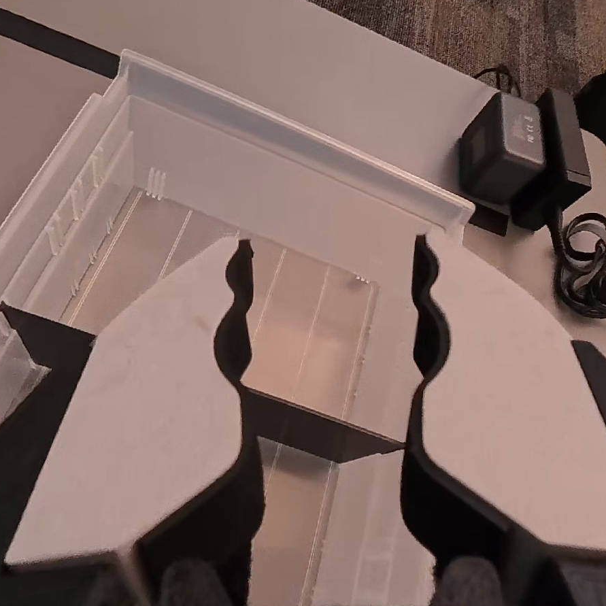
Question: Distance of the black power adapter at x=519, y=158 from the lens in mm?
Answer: around 411 millimeters

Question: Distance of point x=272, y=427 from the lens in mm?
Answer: around 307 millimeters

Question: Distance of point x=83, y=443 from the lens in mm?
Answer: around 79 millimeters

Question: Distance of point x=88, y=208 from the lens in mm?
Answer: around 300 millimeters

